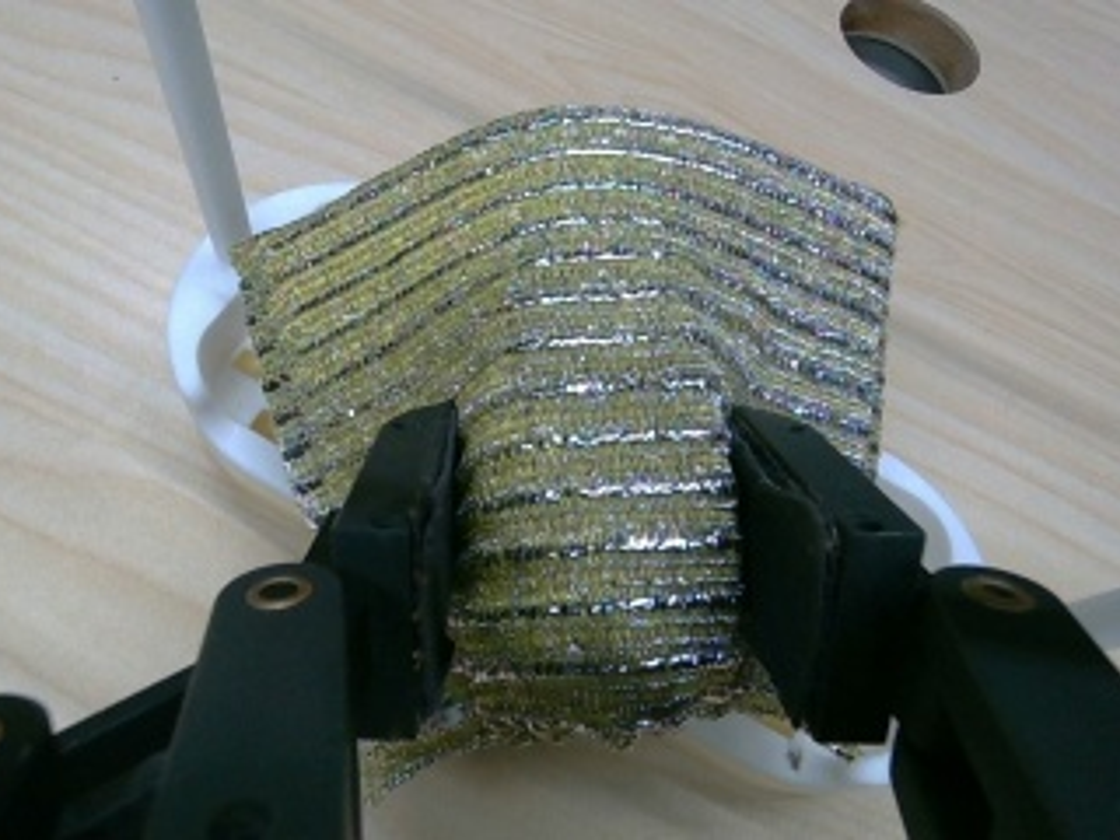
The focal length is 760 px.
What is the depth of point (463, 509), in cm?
9.0
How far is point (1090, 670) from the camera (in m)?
0.059
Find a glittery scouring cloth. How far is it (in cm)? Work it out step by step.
Pixel: (603, 271)
Edges: (537, 114), (671, 723)
Span in the image = √((671 − 537)² + (723 − 114)²) = 624 px
Real span ≈ 8.8 cm
Depth = focal length × real span / span in the image = 760 × 8.8 / 624 = 10.7 cm
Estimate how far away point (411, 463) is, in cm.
8.5
